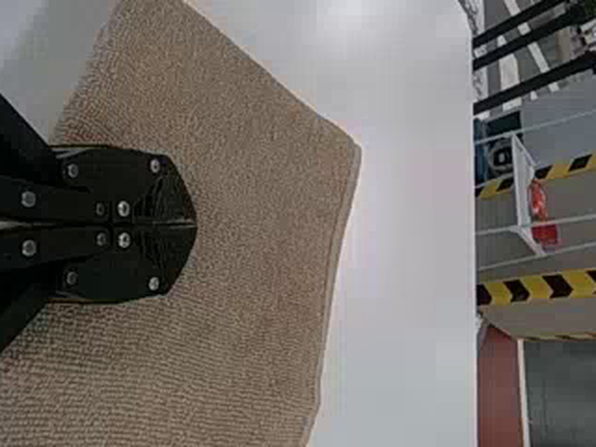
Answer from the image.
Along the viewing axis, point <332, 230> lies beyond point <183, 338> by 0.09 m.
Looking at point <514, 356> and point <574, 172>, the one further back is point <514, 356>.
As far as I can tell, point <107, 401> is 0.18 m from the camera.
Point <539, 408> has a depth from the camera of 2.67 m.
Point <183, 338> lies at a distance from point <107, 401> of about 0.04 m.
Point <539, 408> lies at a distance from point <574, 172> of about 1.73 m.
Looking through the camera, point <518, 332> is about 2.38 m away.
